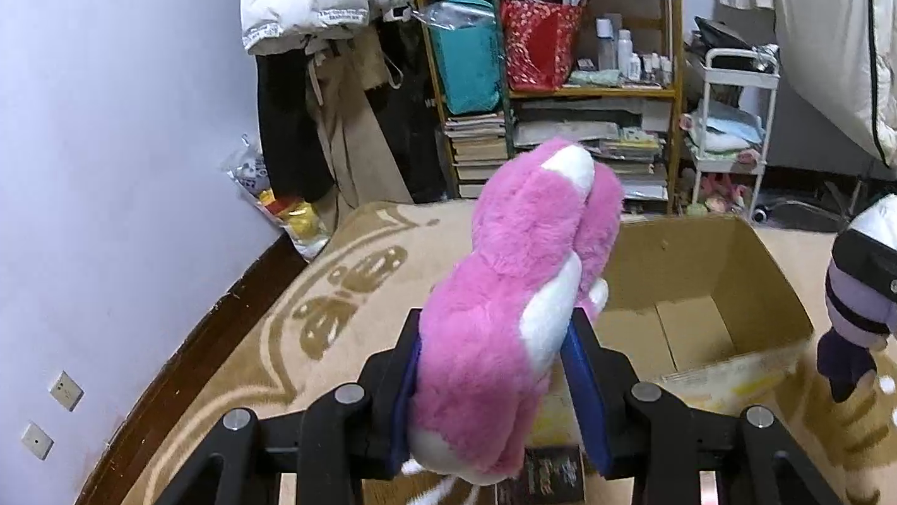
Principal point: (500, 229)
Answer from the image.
What translation vector, in meters, points from the camera to the pink plush bear? Axes: x right, y up, z forward.
Answer:
(0.007, -0.022, 0.098)
Compute the position of the dark packet relative to the camera in meters. Axis convention: x right, y up, z forward.
Answer:
(0.035, -0.188, 0.237)
In meters, what is the displacement from the camera's optical center to the white cart? Use the axes x right, y up, z forward.
Answer:
(0.596, 0.227, 0.845)
